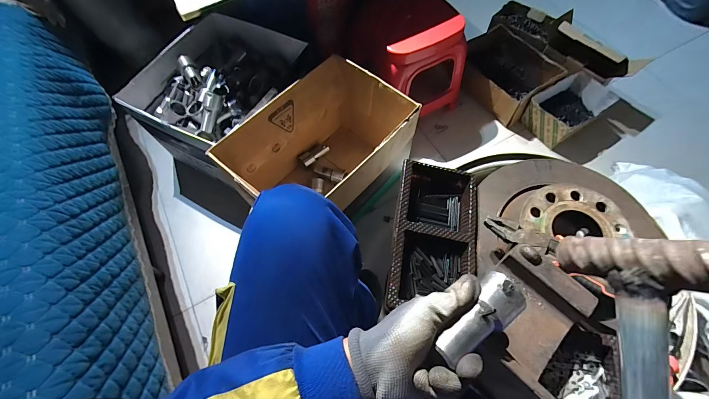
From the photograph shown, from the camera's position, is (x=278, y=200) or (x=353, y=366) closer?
(x=353, y=366)

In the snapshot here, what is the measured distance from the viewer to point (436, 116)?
0.93m

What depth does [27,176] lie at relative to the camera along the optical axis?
0.44m

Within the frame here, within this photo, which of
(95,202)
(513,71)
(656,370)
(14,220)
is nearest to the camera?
(656,370)

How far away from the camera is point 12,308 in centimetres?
37.1

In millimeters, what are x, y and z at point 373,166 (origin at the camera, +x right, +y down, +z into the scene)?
(40, -69, 642)

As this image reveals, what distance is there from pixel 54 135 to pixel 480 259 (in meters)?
0.71

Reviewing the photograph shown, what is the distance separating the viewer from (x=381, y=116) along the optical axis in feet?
2.46

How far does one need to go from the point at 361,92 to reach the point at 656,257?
0.66 metres

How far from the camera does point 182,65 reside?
28.61 inches

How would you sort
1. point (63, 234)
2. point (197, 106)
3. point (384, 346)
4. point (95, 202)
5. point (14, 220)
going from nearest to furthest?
point (384, 346)
point (14, 220)
point (63, 234)
point (95, 202)
point (197, 106)

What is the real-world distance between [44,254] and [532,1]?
1.57 metres

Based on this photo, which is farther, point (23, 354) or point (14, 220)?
point (14, 220)

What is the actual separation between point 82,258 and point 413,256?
501 millimetres

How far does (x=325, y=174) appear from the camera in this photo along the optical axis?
84.4cm

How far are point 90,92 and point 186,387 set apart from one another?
27.02 inches

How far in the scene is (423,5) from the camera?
73.9 cm

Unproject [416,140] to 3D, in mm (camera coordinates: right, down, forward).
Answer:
(186, -177, 915)

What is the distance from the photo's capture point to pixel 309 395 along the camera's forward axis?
9.74 inches

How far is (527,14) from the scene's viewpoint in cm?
97.5

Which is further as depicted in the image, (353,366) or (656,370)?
(353,366)

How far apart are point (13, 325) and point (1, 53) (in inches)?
17.11

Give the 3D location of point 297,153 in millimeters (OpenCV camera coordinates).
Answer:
(-156, -125, 840)
